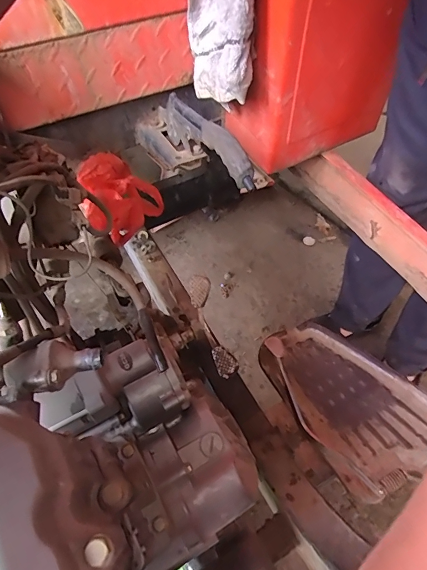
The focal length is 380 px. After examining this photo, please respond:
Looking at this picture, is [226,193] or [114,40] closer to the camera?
[114,40]

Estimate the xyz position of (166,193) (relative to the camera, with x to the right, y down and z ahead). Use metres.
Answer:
(-0.108, -0.210, 0.856)

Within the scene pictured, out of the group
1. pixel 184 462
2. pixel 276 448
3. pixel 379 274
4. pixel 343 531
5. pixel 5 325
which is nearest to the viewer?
pixel 5 325

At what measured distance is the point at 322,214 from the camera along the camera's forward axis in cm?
122.7

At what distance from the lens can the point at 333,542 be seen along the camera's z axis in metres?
0.409

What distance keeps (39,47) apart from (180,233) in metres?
0.743

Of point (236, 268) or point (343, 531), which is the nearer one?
point (343, 531)

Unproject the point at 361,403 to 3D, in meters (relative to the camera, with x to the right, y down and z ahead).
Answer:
(0.223, 0.179, 0.568)

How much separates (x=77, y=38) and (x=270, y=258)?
77.3cm

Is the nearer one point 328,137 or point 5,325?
point 5,325

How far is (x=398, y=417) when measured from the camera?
0.549 metres

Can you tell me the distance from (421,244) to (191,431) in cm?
47.1

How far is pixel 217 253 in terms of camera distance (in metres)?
1.190

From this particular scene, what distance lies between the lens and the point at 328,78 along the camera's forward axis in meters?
0.587

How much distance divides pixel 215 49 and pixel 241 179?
258mm

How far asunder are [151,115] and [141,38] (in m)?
0.136

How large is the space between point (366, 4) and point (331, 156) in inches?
9.60

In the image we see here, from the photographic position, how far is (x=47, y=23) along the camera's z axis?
1.675 feet

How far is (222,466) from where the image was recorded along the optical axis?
35.2cm

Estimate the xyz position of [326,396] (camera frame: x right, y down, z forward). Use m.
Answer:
(0.176, 0.173, 0.585)

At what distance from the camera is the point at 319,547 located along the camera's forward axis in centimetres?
41.2

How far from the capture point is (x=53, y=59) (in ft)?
1.792

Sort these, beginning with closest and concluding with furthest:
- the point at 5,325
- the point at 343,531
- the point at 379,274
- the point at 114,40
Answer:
the point at 5,325 → the point at 343,531 → the point at 114,40 → the point at 379,274
